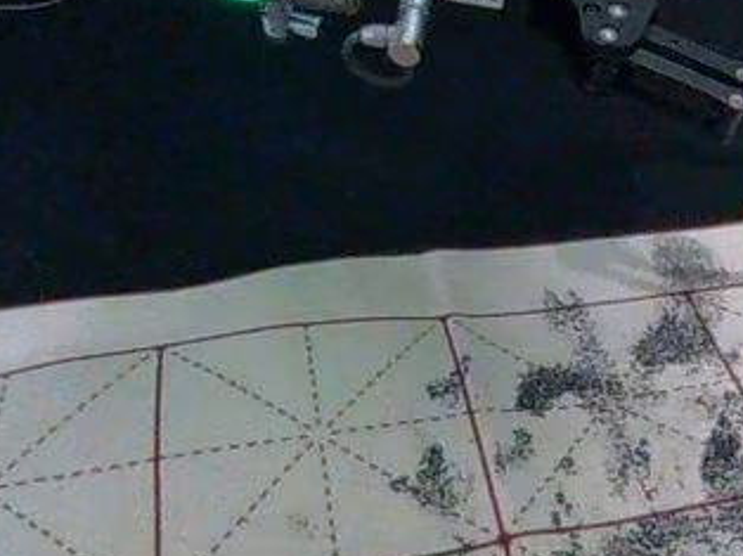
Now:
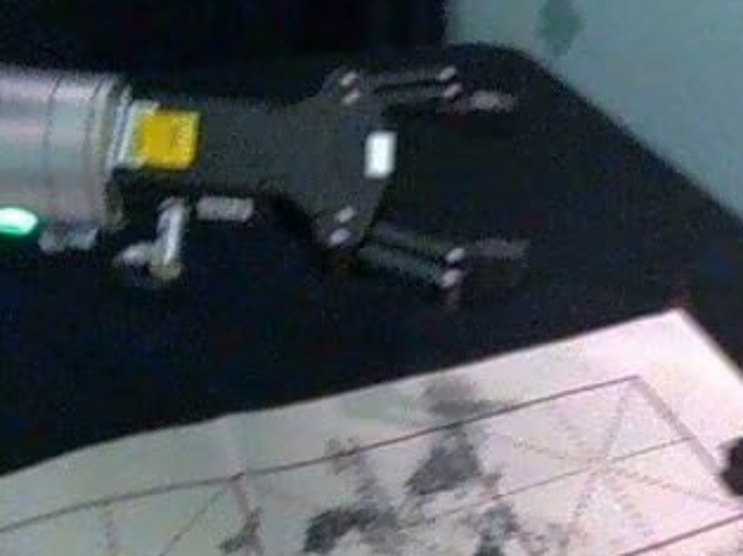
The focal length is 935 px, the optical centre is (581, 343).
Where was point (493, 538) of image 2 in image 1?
[730, 424]
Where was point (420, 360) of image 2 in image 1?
[650, 217]
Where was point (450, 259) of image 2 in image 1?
[739, 77]
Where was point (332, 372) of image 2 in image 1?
[553, 218]
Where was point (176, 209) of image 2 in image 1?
out of view
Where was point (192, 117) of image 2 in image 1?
out of view
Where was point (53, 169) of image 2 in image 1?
out of view
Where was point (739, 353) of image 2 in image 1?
out of view
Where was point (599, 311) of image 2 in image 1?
out of view
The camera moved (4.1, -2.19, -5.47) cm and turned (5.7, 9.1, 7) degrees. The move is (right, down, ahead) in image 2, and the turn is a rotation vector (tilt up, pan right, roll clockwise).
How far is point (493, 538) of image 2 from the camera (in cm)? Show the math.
Same point in image 1: (730, 424)
Lens distortion: small
Corrected for the turn = (730, 424) rotated by (-5.7, -9.1, -7) degrees = (596, 507)
Shift in x = 596 - 493 = 103 px
Pixels from centre = 596 - 581 = 15 px
Depth = (focal length * move right - pixels from centre * move ahead) / shift = (935 * 4.1 - 15 * (-5.47)) / 103 = (3833.5 - (-82.05)) / 103 = 3915.55 / 103 = 38.0 cm
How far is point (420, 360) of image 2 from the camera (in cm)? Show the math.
Same point in image 1: (650, 217)
Lens distortion: small
Corrected for the turn = (650, 217) rotated by (-5.7, -9.1, -7) degrees = (491, 312)
Shift in x = 491 - 420 = 71 px
Pixels from centre = 491 - 581 = -90 px
Depth = (focal length * move right - pixels from centre * move ahead) / shift = (935 * 4.1 - (-90) * (-5.47)) / 71 = (3833.5 - 492.3) / 71 = 3341.2 / 71 = 47.1 cm
